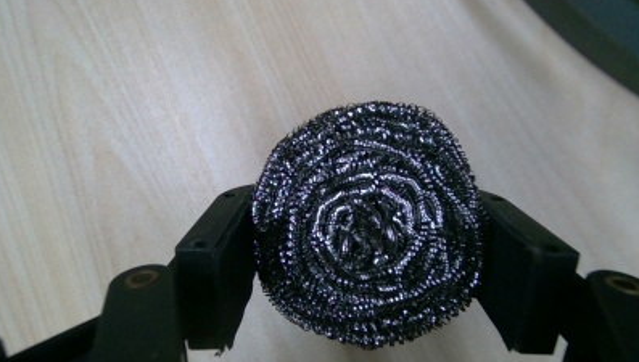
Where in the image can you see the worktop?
(103, 94)
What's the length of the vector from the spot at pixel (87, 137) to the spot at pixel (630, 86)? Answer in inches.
8.1 in
